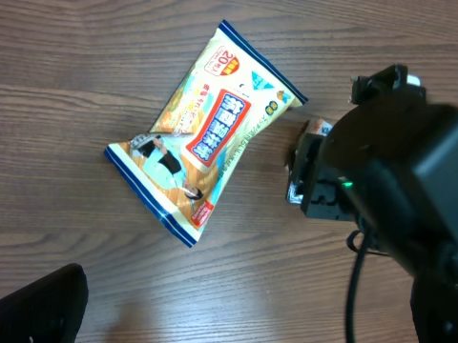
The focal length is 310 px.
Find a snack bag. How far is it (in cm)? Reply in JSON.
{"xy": [176, 162], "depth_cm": 32.8}
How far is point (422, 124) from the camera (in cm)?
13.5
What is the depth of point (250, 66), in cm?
35.8
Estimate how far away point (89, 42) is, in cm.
34.2
